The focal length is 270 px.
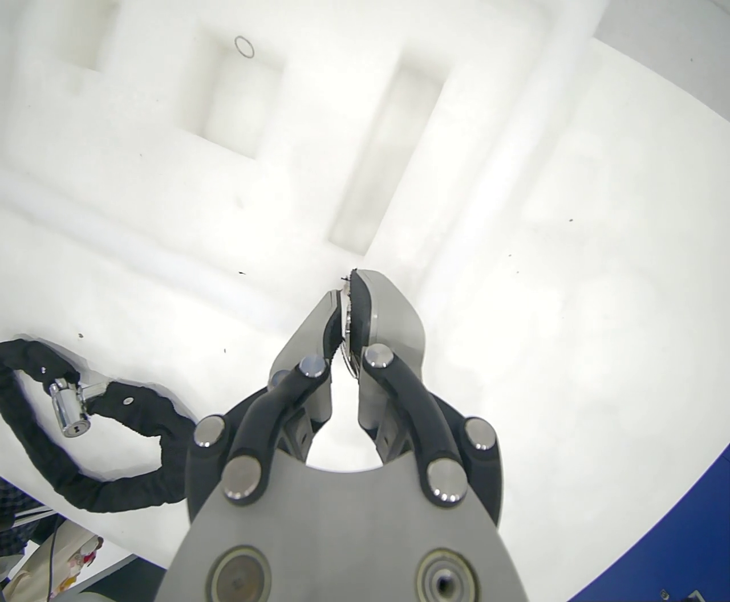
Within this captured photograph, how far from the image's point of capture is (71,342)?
0.727ft

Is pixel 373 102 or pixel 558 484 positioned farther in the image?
pixel 558 484

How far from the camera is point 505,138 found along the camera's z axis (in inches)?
4.81

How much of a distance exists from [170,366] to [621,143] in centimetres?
34.9

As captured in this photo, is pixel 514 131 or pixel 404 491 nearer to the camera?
pixel 404 491

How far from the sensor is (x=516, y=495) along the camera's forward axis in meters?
0.218

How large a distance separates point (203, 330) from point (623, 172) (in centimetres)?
30.0

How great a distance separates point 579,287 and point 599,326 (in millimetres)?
33

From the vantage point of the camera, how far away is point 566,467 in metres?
0.207

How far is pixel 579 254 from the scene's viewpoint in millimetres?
165

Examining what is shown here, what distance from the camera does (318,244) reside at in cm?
14.7

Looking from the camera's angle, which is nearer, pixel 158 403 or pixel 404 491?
pixel 404 491

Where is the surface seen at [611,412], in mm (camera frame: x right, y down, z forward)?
(193, 93, 191)

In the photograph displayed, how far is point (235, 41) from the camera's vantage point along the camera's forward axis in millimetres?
126

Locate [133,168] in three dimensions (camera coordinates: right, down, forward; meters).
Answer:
(-0.123, -0.067, 0.144)

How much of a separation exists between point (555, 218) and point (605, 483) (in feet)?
0.757

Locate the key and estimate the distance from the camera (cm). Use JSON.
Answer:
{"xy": [345, 336], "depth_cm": 11.7}

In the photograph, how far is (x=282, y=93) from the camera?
13.2cm
